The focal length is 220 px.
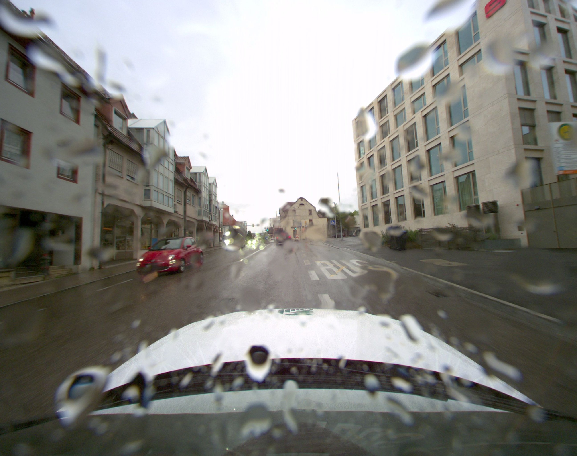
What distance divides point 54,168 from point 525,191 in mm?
26442

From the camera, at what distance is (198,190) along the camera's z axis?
24552 millimetres

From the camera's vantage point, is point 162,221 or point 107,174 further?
point 162,221

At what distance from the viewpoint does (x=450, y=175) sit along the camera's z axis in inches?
787

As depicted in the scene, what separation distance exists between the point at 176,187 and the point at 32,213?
472 inches

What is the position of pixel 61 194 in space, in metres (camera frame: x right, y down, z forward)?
(-9.72, -1.35, 9.07)

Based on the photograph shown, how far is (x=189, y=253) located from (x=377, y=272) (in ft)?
26.0

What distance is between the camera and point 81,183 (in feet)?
32.8

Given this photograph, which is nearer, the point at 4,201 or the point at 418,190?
the point at 4,201

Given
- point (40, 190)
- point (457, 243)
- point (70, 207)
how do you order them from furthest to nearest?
point (457, 243) → point (70, 207) → point (40, 190)

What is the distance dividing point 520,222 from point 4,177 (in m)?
26.6

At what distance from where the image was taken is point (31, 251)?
8.42 m

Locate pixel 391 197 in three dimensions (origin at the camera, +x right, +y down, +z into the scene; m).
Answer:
(12.94, -3.81, 28.25)

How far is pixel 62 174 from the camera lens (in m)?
9.33

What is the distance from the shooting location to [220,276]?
752 centimetres

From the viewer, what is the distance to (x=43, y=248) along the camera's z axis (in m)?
8.49

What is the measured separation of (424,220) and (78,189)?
2732cm

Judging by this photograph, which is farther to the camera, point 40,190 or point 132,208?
point 132,208

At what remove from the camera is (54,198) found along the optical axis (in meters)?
8.74

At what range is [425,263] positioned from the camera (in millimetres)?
7796

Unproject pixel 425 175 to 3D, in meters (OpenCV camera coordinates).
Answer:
(14.04, -5.34, 22.76)

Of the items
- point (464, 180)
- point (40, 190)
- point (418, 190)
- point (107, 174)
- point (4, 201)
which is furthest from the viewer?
point (418, 190)

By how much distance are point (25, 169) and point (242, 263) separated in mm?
8592
